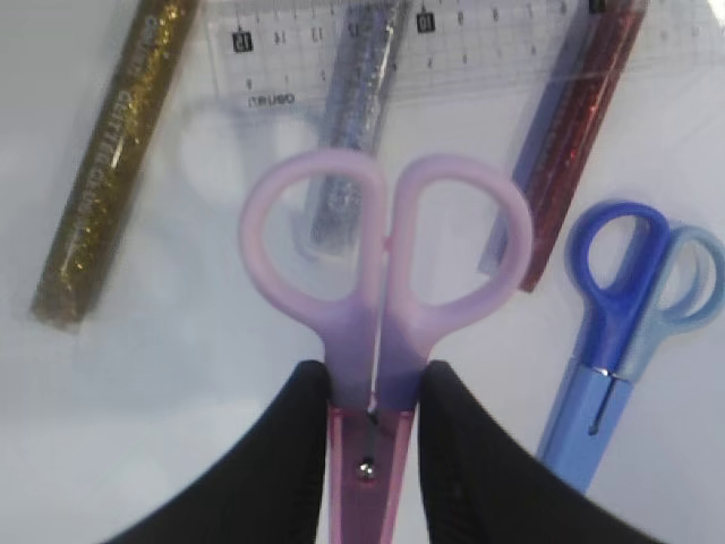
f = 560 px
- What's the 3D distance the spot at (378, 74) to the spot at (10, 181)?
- Roughly 10.8 cm
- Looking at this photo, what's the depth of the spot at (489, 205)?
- Roughly 17.7 cm
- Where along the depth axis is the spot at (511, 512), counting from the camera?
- Roughly 6.8 cm
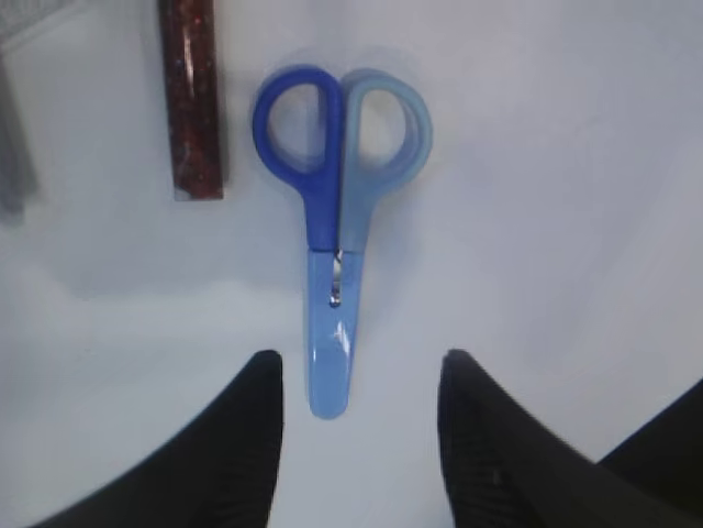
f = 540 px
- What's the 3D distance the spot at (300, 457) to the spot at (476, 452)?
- Roughly 13.8 cm
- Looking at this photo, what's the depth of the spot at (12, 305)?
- Roughly 18.2 cm
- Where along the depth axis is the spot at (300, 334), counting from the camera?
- Roughly 19.2 cm
